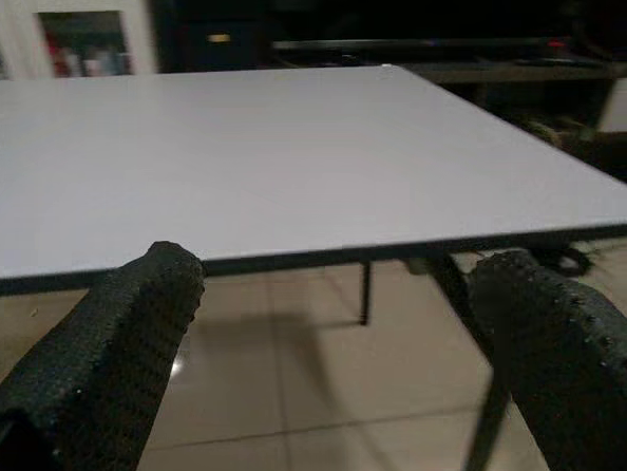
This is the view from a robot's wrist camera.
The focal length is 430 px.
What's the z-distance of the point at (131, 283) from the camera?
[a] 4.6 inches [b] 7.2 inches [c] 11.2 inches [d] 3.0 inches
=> d
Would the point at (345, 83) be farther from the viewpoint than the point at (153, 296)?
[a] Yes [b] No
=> a
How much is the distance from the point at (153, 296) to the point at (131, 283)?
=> 0.2 inches
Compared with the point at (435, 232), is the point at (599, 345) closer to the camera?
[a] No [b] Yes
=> b
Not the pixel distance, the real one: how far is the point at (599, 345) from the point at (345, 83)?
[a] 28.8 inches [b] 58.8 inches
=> a
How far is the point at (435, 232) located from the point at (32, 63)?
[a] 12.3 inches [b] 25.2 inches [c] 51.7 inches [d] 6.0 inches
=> c
